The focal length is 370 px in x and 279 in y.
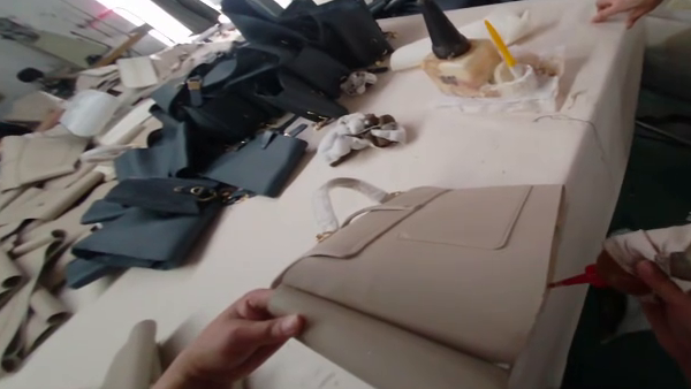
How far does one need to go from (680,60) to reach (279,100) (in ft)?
3.232

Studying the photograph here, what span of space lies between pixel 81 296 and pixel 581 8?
54.63 inches

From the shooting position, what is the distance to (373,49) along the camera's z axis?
0.936 meters

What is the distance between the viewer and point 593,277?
1.195ft

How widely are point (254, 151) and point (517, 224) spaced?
0.737 metres

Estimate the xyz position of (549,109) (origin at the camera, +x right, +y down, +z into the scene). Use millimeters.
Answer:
(334, -182, 531)

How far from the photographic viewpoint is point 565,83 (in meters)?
0.532

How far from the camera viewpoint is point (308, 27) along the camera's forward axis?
844 mm

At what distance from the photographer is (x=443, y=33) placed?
0.548m

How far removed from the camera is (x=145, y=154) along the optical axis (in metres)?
1.128

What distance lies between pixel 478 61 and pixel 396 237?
0.460m

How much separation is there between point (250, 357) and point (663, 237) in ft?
1.233

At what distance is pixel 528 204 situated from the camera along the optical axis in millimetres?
371

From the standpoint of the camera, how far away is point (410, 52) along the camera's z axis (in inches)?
31.49

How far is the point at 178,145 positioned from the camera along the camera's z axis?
1049 mm

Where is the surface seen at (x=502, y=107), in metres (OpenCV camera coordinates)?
(0.277, -0.203, 0.596)

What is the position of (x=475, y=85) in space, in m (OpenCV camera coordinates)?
(0.231, -0.261, 0.605)
